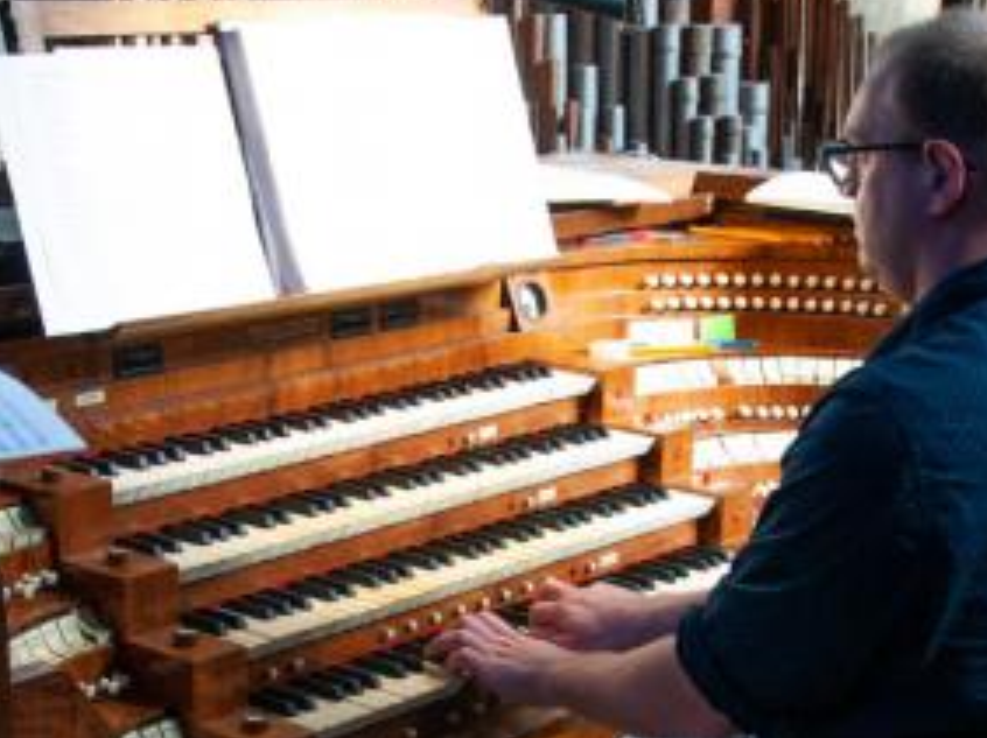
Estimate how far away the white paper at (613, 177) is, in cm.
372.8
